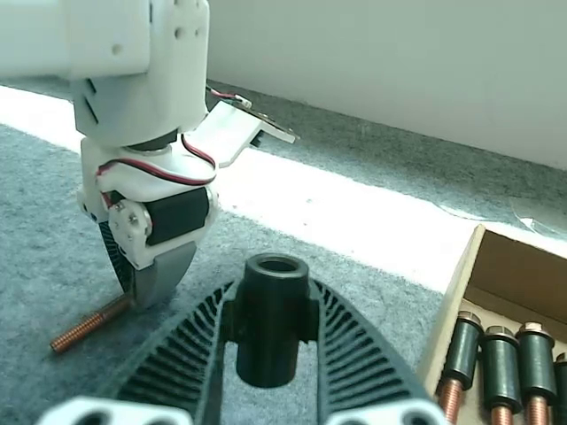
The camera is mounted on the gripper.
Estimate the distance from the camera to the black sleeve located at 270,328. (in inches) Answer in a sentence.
The camera is separated from the black sleeve located at 270,328 by 4.6 inches.
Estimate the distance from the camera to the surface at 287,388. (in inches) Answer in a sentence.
The camera is separated from the surface at 287,388 by 8.4 inches.
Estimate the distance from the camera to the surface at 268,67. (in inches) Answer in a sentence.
The camera is separated from the surface at 268,67 by 19.1 inches.
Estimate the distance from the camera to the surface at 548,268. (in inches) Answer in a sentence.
The camera is separated from the surface at 548,268 by 9.7 inches.
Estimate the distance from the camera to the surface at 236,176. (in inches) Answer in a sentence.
The camera is separated from the surface at 236,176 by 14.1 inches.
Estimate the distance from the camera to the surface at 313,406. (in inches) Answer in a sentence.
The camera is separated from the surface at 313,406 by 8.2 inches.
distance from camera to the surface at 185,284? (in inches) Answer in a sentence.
The estimated depth of the surface at 185,284 from the camera is 10.3 inches.
